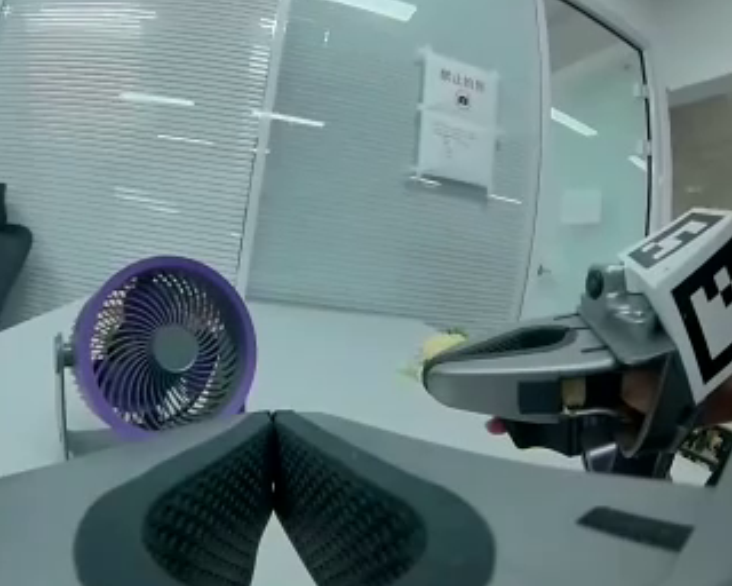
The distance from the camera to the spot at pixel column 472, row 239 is 52.7in.
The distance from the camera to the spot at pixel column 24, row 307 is 31.5in.
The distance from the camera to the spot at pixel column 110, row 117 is 32.0in.
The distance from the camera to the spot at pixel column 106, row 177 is 33.2in.
